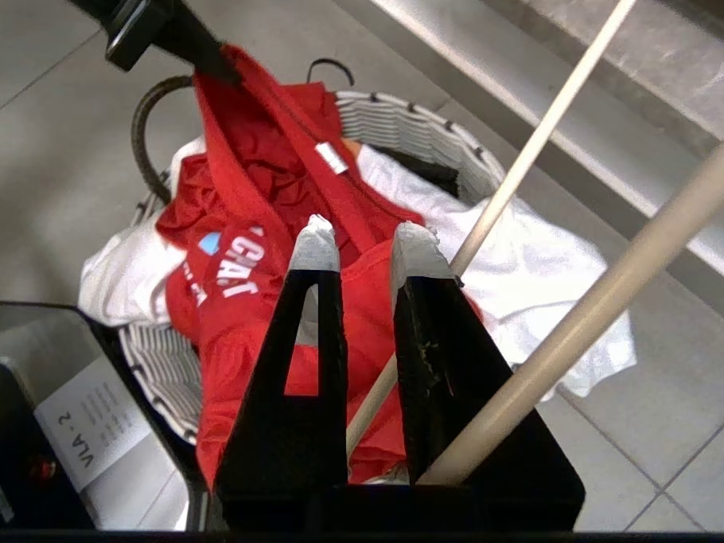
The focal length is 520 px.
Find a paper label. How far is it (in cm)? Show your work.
Position in the image: (91, 418)
Endpoints: (53, 447), (132, 397)
Apparent size = √((132 - 53)² + (447 - 397)²) = 93 px
Physical size ≈ 9.7 cm
Distance = focal length × physical size / apparent size = 520 × 9.7 / 93 = 54.2 cm
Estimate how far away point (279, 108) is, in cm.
38.9
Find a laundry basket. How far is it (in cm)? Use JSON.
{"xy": [391, 123], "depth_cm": 51.0}
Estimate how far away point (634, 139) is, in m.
0.612
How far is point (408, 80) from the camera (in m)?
0.855
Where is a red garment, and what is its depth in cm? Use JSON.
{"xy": [260, 183], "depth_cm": 43.0}
